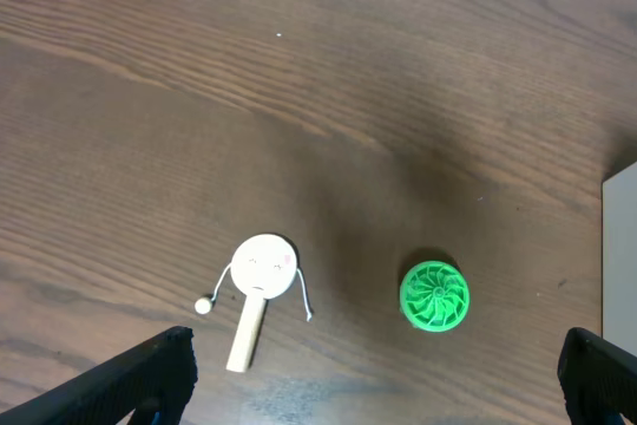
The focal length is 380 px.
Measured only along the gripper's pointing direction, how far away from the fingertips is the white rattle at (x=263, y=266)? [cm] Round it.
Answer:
18 centimetres
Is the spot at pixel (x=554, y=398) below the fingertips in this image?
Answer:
Yes
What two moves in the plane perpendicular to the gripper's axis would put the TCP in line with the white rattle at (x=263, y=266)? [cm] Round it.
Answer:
Left by 8 centimetres; down by 10 centimetres
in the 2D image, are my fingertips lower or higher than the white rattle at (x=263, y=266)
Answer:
Lower
